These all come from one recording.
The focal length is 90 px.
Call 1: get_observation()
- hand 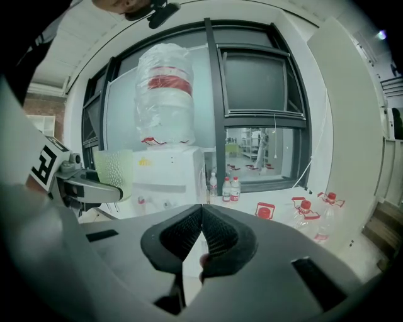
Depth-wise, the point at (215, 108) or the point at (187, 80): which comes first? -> the point at (187, 80)
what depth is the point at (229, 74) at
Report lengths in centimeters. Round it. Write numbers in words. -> seventy-nine centimetres
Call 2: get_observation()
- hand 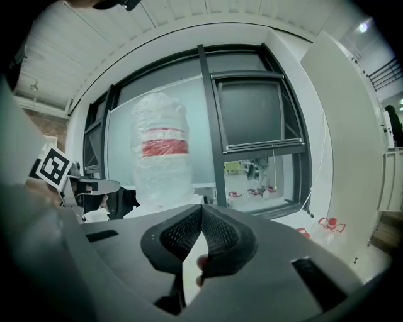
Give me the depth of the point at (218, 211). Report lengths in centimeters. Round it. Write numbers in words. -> nine centimetres
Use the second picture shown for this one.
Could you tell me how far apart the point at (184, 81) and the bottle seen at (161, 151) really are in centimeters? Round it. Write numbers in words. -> one hundred twelve centimetres
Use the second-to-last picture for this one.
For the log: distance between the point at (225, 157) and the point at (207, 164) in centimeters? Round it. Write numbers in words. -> twenty-four centimetres
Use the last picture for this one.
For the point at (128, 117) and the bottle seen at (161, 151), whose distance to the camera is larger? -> the point at (128, 117)
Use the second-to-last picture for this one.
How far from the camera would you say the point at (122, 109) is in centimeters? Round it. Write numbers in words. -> ninety-seven centimetres
